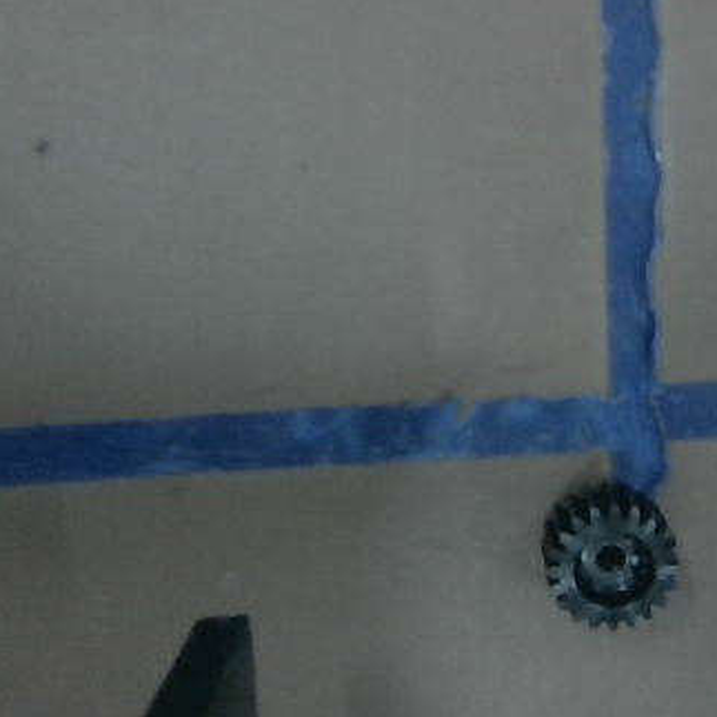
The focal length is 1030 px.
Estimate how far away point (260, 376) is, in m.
0.170
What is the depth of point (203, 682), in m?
0.126
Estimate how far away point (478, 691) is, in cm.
18.0
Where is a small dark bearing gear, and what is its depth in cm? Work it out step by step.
Pixel: (611, 549)
Endpoints: (600, 487), (620, 621)
Span in the image = sqrt((620 - 600)^2 + (621 - 487)^2) = 135 px
Physical span ≈ 2.2 cm
Depth = focal length * physical span / span in the image = 1030 * 2.2 / 135 = 16.8 cm
